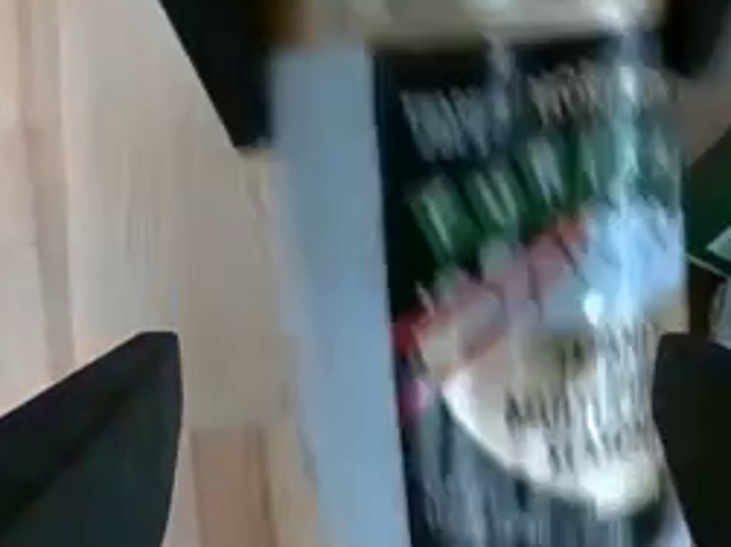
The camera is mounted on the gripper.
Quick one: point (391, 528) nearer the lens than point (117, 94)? Yep.
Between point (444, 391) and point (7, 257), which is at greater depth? My answer is point (7, 257).
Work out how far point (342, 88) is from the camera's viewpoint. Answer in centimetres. About 11.4 centimeters.
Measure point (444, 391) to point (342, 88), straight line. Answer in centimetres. approx 4.0 centimeters
